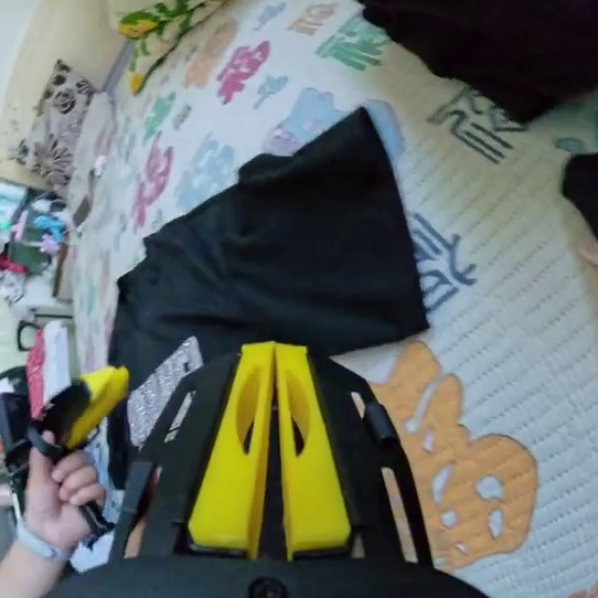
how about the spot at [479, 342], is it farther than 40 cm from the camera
No.
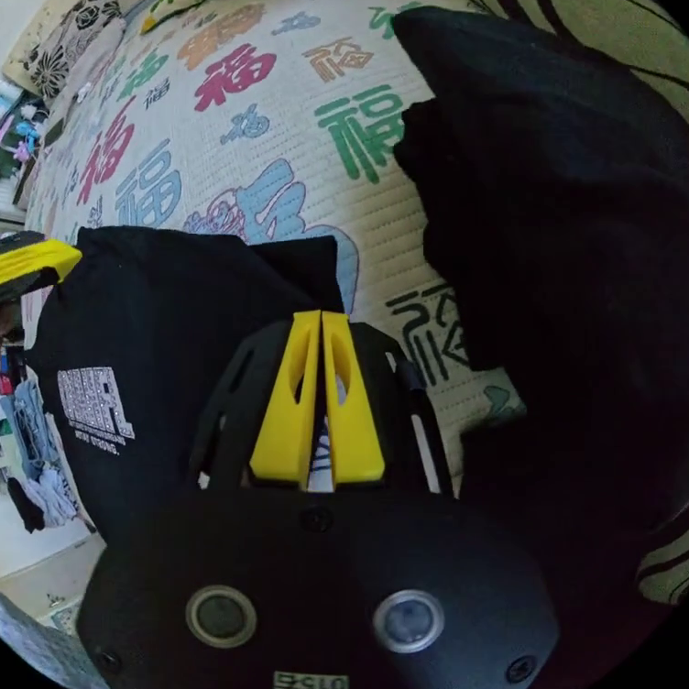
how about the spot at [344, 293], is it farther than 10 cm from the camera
Yes.
